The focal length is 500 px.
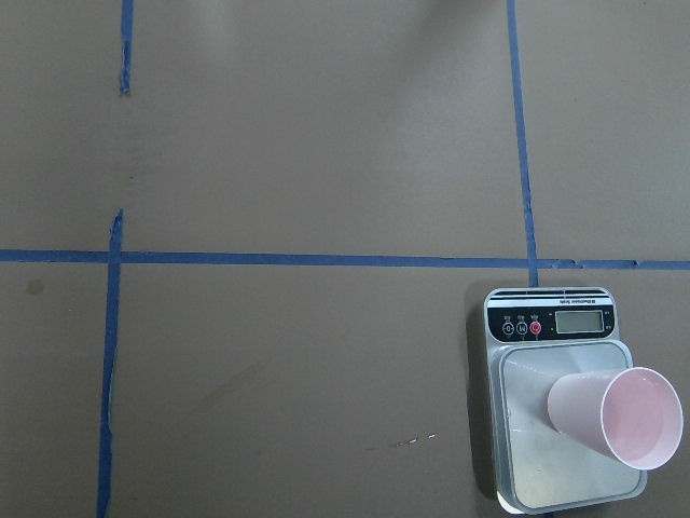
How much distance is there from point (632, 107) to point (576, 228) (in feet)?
0.558

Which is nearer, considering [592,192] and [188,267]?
[188,267]

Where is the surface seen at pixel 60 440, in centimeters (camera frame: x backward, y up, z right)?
(-39.8, -14.2, -22.6)

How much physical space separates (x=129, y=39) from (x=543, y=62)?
0.429 meters

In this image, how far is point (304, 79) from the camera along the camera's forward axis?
0.489m

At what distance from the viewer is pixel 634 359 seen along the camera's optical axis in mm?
529

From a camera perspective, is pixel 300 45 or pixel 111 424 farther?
pixel 300 45

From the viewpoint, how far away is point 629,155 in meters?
0.565

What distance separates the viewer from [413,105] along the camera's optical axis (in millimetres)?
512

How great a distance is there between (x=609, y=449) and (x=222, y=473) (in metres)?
0.307

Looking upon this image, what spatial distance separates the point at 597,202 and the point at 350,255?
28.6 centimetres

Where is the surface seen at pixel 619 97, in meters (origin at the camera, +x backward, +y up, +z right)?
(-0.574, 0.188, 0.314)

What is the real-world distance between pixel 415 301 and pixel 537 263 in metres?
0.141

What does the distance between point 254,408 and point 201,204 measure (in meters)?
0.186

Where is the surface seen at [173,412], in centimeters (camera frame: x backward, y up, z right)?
(-41.9, -12.6, -14.4)

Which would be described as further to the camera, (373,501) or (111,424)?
(373,501)

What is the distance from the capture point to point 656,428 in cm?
41.1

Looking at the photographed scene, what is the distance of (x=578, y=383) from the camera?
42.5 cm

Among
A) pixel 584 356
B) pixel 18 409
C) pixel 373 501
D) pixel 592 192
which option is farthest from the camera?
pixel 592 192

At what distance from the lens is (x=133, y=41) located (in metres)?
0.456

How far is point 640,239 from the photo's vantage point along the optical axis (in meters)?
0.553

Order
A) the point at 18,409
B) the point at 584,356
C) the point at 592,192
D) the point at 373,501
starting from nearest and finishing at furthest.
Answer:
1. the point at 18,409
2. the point at 373,501
3. the point at 584,356
4. the point at 592,192

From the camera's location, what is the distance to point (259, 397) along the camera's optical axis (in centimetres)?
43.7
